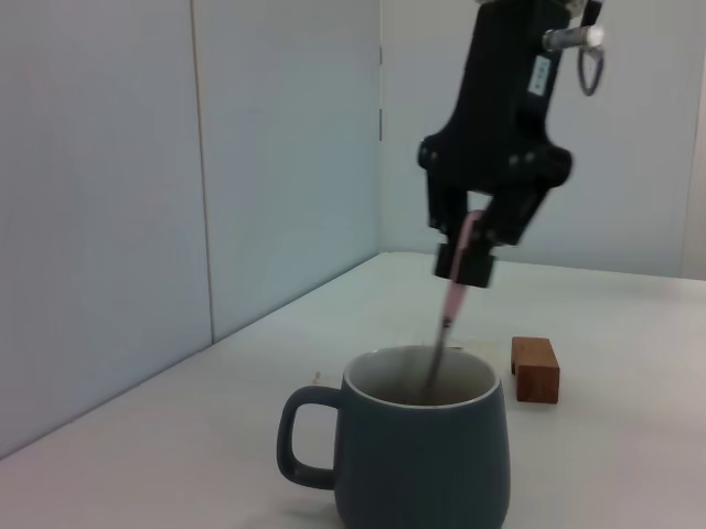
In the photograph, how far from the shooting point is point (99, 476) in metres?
0.423

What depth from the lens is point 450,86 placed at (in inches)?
35.69

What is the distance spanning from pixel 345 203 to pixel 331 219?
0.046 meters

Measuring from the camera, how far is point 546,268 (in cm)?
88.6

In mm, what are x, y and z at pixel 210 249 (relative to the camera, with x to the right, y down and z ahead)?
(-126, -16, 625)

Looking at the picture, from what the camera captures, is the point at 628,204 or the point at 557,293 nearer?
the point at 557,293

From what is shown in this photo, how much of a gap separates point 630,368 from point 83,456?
1.414ft

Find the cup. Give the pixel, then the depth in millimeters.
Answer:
(418, 452), 310 millimeters

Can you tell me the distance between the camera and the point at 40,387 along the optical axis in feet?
1.535

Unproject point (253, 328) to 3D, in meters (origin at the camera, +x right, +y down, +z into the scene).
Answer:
(-0.093, 0.062, 0.677)

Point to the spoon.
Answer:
(455,313)

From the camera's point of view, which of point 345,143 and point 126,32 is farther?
point 345,143

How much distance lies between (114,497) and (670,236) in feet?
2.417

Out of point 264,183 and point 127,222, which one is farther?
point 264,183

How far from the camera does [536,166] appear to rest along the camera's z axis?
1.142 ft

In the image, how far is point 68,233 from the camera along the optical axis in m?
0.477

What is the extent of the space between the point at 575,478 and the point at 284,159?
449mm

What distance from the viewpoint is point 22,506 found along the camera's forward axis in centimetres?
39.4

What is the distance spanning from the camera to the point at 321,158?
2.642 ft
